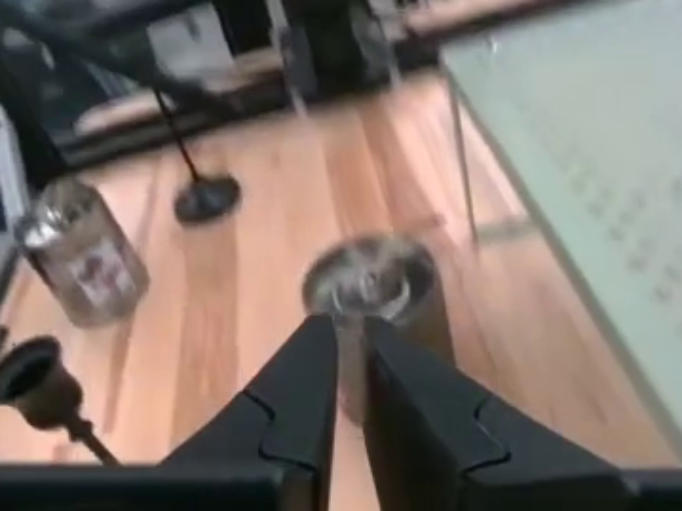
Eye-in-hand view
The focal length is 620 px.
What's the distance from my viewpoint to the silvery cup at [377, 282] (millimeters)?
Its depth is about 334 mm.

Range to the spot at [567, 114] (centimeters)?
Roughly 29.1 cm from the viewpoint.

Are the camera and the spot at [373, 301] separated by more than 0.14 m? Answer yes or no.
yes

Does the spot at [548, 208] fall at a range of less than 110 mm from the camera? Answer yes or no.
no

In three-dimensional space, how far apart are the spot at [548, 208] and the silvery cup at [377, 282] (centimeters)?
About 11.0 cm.

